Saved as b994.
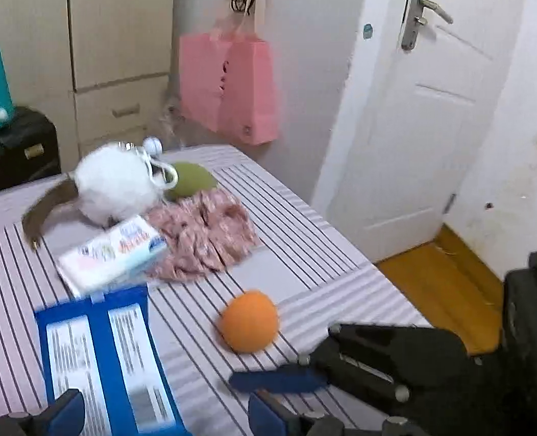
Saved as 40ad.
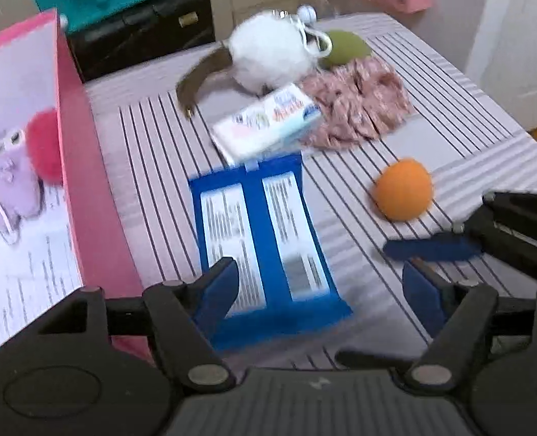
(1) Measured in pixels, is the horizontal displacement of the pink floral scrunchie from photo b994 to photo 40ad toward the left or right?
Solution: Right
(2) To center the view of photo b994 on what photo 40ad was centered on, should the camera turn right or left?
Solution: Left
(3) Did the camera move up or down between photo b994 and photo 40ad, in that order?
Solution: Down
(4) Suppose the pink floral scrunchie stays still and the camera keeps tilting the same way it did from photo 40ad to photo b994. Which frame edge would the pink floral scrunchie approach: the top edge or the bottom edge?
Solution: The bottom edge
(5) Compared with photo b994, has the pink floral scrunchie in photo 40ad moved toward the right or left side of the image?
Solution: Right
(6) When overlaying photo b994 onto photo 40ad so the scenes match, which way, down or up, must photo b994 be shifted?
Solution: Up
